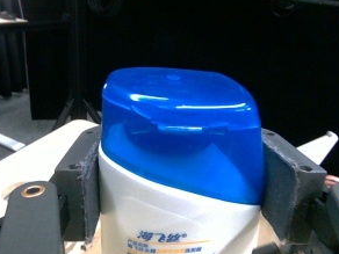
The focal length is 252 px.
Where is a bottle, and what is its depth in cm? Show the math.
Location: (169, 231)
Opposite edges: (99, 166), (264, 166)
Apparent size = 264 − 99 = 165 px
Real size ≈ 5.2 cm
Distance = focal length × real size ÷ apparent size = 252 × 5.2 ÷ 165 = 7.9 cm
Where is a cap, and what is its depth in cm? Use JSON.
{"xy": [181, 131], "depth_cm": 6.7}
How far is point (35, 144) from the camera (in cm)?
50.1
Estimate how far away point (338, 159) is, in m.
1.056
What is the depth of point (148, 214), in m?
0.073
